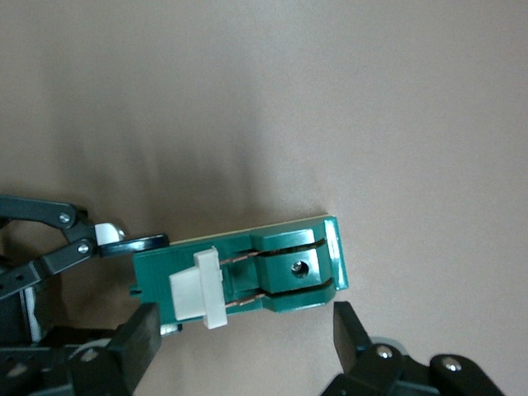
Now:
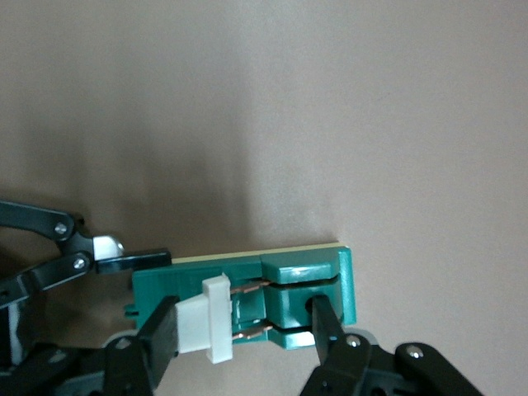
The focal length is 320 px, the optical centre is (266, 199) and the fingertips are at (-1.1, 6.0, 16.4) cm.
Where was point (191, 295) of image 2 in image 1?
[185, 268]
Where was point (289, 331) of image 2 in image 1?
[278, 295]
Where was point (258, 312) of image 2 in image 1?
[251, 282]
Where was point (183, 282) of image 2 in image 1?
[179, 259]
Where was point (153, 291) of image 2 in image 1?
[152, 269]
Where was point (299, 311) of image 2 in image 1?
[286, 276]
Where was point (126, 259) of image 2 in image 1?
[126, 243]
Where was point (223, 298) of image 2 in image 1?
[213, 267]
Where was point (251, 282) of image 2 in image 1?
[241, 254]
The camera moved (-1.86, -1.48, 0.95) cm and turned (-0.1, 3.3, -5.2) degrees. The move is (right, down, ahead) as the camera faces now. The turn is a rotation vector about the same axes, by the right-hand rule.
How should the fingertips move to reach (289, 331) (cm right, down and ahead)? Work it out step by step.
Match in image 1: (278, 295)
Lens distortion: small
Corrected for the turn = (278, 295) rotated by (0.1, -3.3, 5.2) degrees = (251, 294)
Parallax in x = 251 − 289 = -38 px
Pixels from centre = 251 − 266 = -15 px
Depth = (focal length × move right − pixels from centre × move ahead) ÷ parallax = (320 × (-1.86) − (-15) × 0.95) ÷ (-38) = (-595.2 − (-14.25)) ÷ (-38) = -580.95 ÷ (-38) = 15.3 cm
Right of the camera = (x − centre x) × depth ÷ focal length = (289 − 266) × 15.3 ÷ 320 = 1.1 cm
Down from the camera = (y − centre y) × depth ÷ focal length = (331 − 199) × 15.3 ÷ 320 = 6.3 cm
From the fingertips = (right, down, depth) − fingertips = (1.1, 6.3, 15.3) − (-1.1, 6.0, 16.4) = (2.2, 0.3, -1.1) cm
Between the fingers? maybe
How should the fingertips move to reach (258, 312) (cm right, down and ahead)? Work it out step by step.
Match in image 1: (251, 282)
Lens distortion: small
Corrected for the turn = (251, 282) rotated by (0.1, -3.3, 5.2) degrees = (225, 279)
Parallax in x = 225 − 258 = -33 px
Pixels from centre = 225 − 266 = -41 px
Depth = (focal length × move right − pixels from centre × move ahead) ÷ parallax = (320 × (-1.86) − (-41) × 0.95) ÷ (-33) = (-595.2 − (-38.95)) ÷ (-33) = -556.25 ÷ (-33) = 16.9 cm
Right of the camera = (x − centre x) × depth ÷ focal length = (258 − 266) × 16.9 ÷ 320 = -0.4 cm
Down from the camera = (y − centre y) × depth ÷ focal length = (312 − 199) × 16.9 ÷ 320 = 6.0 cm
From the fingertips = (right, down, depth) − fingertips = (-0.4, 6.0, 16.9) − (-1.1, 6.0, 16.4) = (0.7, 0.0, 0.5) cm
Between the fingers? yes
